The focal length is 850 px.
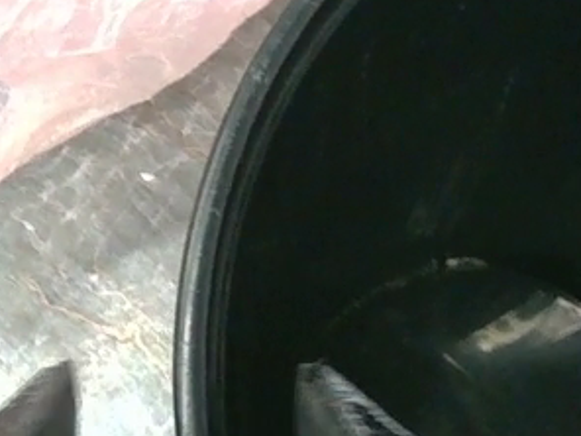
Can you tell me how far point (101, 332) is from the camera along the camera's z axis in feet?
1.329

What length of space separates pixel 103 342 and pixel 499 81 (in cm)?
24.7

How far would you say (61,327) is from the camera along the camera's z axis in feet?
1.329

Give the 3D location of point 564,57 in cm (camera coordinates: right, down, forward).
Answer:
(6.8, -4.0, 22.8)

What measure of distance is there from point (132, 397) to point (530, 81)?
24.5cm

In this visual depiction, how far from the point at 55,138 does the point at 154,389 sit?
0.132 meters

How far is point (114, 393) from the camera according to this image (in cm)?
39.5

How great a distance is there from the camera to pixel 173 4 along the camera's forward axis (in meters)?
0.319

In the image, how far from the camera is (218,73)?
45.3cm

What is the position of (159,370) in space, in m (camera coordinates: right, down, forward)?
(-0.064, 0.073, 0.400)

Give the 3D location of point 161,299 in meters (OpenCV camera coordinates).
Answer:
(-0.064, 0.040, 0.412)

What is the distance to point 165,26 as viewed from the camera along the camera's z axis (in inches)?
12.60

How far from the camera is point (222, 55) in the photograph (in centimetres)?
45.7

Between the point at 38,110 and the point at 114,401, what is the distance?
5.85 inches

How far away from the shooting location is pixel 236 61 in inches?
17.95

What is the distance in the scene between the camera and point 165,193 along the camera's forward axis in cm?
43.0
